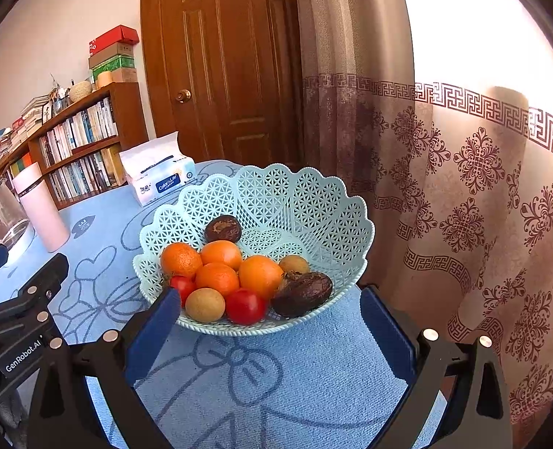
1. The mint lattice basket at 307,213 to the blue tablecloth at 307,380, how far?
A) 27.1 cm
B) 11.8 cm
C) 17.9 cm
C) 17.9 cm
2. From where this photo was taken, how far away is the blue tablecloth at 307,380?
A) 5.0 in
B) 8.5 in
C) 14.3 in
A) 5.0 in
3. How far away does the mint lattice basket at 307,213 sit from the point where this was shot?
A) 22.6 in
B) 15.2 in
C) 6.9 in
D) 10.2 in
D) 10.2 in
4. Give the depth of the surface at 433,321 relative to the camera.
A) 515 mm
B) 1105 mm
A) 515 mm
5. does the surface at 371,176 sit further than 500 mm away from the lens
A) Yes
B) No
A) Yes
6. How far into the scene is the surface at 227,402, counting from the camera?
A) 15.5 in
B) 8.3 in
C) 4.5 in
C) 4.5 in
